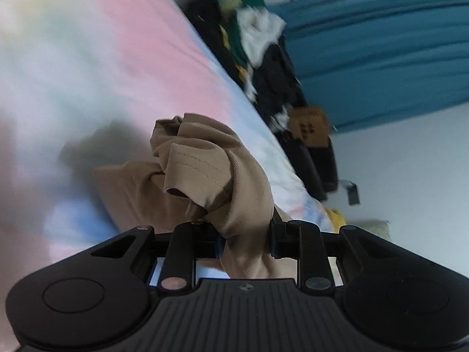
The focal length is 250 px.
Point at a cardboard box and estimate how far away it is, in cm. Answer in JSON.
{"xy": [307, 123], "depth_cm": 191.1}
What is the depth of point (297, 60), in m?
1.739
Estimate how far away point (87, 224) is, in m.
0.235
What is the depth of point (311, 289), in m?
0.059
